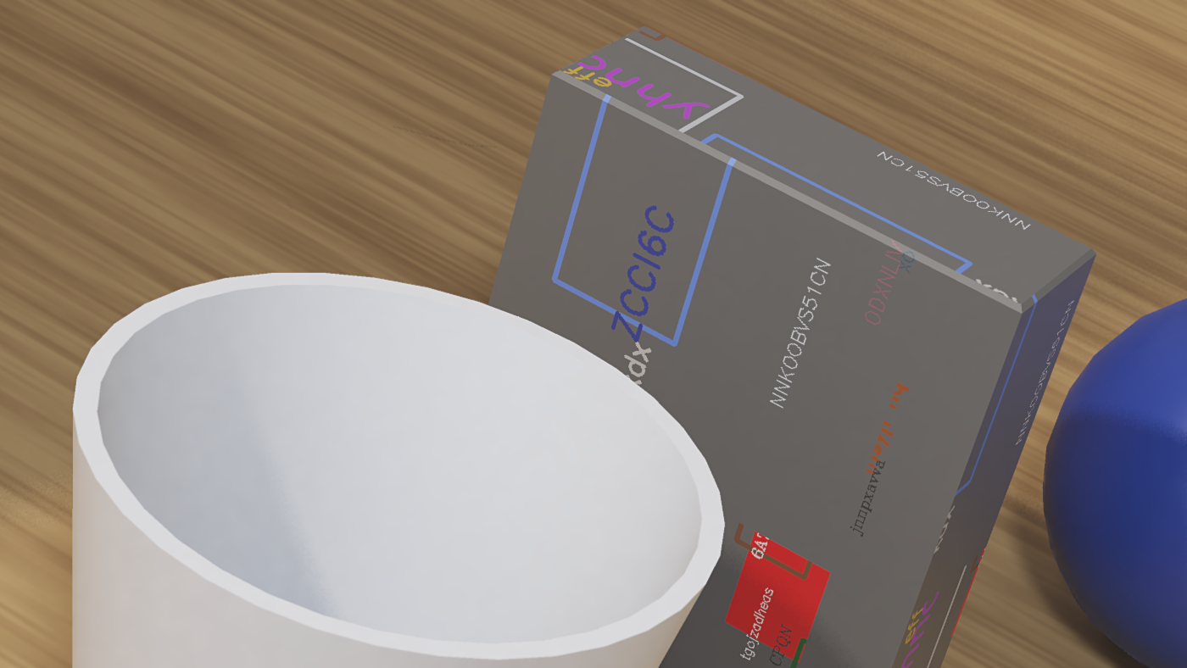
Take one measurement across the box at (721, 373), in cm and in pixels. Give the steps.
Actual span ~ 8.3 cm
Endpoints: (493, 287), (1010, 482)
Span in the image = sqrt((1010 - 493)**2 + (482 - 287)**2) = 553 px
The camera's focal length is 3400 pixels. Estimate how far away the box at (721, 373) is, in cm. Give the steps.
Distance = focal length * actual span / span in the image = 3400 * 8.3 / 553 = 51.0 cm
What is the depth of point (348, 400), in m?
0.47
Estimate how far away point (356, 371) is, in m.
0.47
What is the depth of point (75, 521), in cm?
42.5
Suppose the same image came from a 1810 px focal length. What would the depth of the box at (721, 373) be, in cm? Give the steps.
Distance = focal length * actual span / span in the image = 1810 * 8.3 / 553 = 27.2 cm
